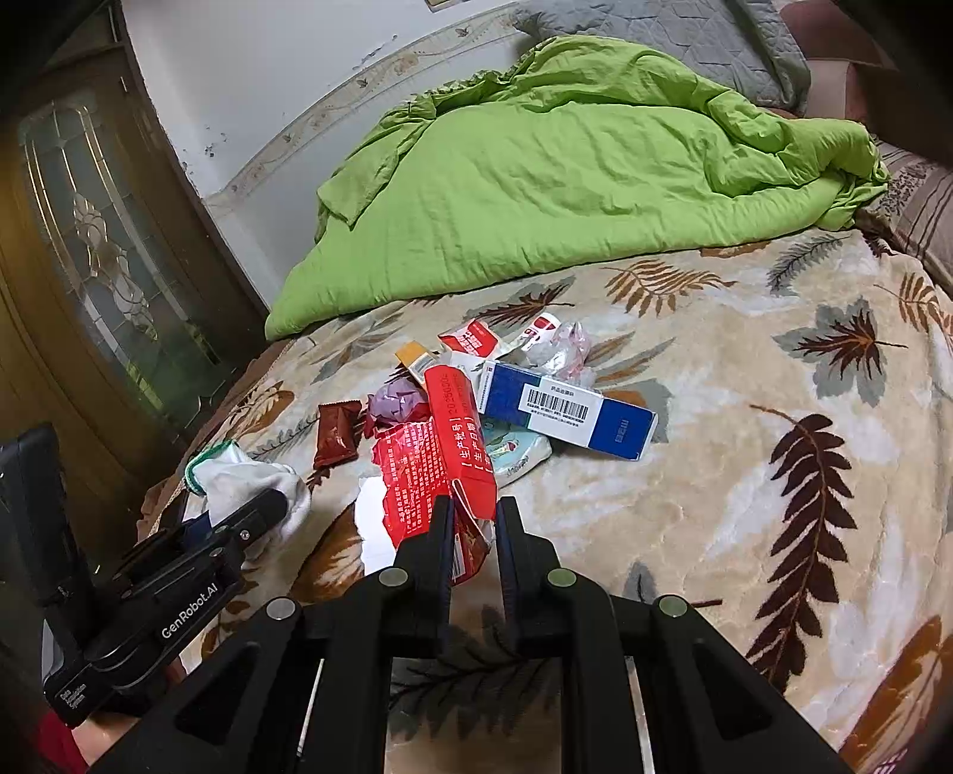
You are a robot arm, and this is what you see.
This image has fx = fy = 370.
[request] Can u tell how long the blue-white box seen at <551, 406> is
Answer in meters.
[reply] It's about 0.109 meters long.
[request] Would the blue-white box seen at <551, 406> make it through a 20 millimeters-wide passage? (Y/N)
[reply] N
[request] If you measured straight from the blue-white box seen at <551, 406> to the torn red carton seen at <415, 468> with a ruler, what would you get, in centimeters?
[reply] The distance is about 9.1 centimeters.
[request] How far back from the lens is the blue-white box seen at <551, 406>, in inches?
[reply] 8.4 inches from the camera.
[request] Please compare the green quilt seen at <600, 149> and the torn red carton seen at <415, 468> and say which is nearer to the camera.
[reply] The torn red carton is closer to the camera.
